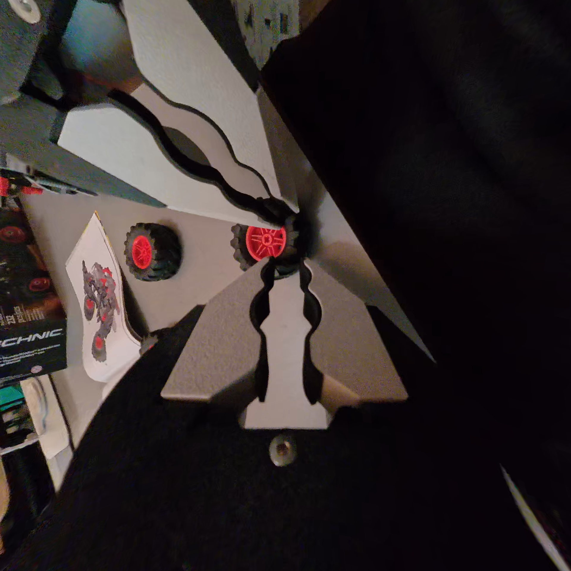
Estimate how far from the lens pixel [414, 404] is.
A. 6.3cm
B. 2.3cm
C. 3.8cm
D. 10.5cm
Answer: A.
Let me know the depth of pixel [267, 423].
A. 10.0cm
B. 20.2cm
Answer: B.
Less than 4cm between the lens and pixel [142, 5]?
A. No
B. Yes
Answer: A.
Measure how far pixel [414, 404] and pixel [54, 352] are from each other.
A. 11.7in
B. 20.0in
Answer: B.
